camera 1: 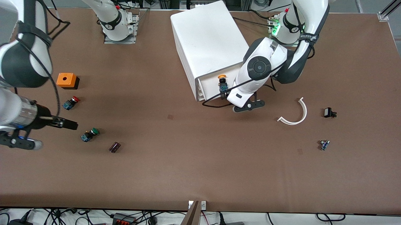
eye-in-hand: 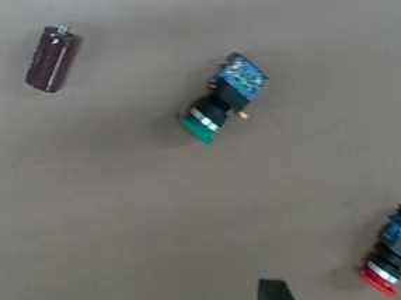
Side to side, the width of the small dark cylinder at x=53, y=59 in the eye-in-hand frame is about 3.5 centimetres.
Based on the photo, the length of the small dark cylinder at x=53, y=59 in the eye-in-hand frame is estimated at 5.9 centimetres.
